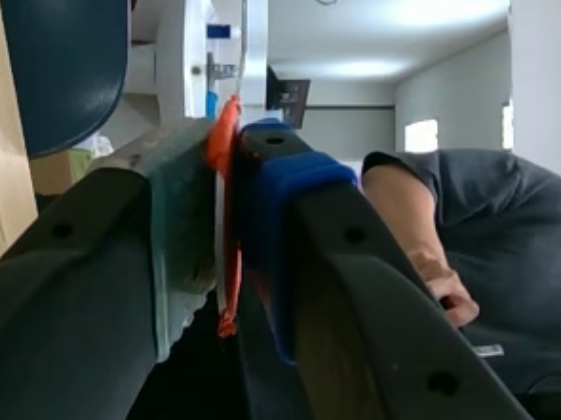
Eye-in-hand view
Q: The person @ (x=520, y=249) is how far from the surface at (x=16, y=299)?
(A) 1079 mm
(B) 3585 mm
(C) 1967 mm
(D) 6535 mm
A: A
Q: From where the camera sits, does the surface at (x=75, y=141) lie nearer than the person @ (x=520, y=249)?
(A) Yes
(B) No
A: A
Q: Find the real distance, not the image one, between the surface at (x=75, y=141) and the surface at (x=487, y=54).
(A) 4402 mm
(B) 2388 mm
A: B
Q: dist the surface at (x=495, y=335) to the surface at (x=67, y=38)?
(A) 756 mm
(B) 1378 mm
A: A
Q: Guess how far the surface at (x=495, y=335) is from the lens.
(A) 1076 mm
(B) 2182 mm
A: A
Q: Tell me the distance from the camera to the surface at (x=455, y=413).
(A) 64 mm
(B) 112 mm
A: A
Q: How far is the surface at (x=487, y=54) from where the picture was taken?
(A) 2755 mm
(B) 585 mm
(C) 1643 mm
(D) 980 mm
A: A
